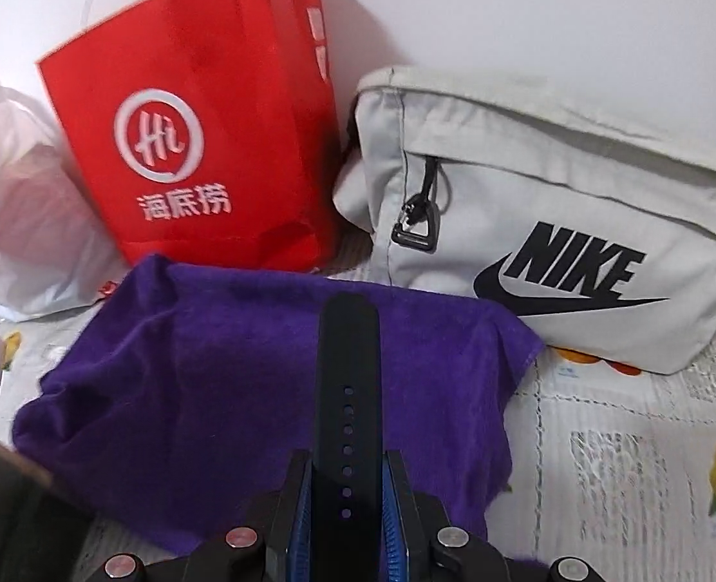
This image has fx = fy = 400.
Measured from the camera, the purple towel at (221, 398) is 10 in away.
The distance between the lens and the black strap at (348, 439) is 4 in.
A string stretched from the spot at (272, 285) to the purple towel at (221, 398) would measure 4 in.
Looking through the camera, the spot at (272, 285) is about 12 in away.
The spot at (36, 157) appears at a camera distance of 12 in.
